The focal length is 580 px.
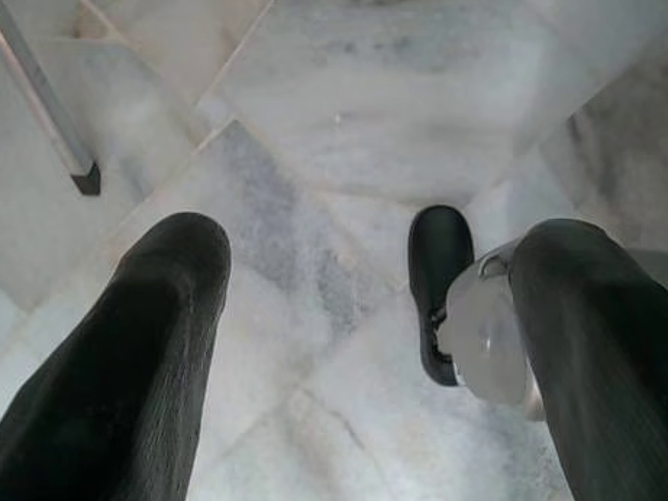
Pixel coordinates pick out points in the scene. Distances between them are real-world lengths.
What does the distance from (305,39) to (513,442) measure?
1.560 feet

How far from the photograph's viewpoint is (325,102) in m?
0.600

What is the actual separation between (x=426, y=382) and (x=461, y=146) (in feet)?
0.820

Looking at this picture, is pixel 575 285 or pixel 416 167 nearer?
pixel 575 285

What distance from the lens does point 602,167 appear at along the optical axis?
593mm

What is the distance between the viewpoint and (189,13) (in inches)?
23.48

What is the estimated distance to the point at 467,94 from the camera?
59.4 cm

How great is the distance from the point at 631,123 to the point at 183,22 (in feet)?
1.572

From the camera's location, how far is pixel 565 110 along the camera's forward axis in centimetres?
59.0

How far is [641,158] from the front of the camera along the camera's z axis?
59.1 centimetres

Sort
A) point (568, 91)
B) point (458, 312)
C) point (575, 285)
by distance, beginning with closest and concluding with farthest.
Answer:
1. point (575, 285)
2. point (458, 312)
3. point (568, 91)

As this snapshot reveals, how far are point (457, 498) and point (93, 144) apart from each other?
1.777ft

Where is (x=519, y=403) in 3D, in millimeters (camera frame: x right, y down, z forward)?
(82, 68, 259)

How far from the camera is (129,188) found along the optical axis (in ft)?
2.008

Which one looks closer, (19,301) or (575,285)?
(575,285)

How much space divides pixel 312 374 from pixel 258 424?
0.081 m

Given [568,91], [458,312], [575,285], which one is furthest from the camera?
[568,91]

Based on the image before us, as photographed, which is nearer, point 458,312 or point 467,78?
point 458,312

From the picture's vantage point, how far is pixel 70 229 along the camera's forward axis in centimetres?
61.9

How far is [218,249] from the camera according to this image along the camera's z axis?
0.097 meters

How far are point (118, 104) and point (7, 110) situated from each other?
12.4 cm

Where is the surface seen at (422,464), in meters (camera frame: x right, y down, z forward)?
(0.093, 0.226, 0.619)

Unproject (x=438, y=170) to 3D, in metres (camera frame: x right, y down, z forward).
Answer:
(0.109, -0.084, 0.600)
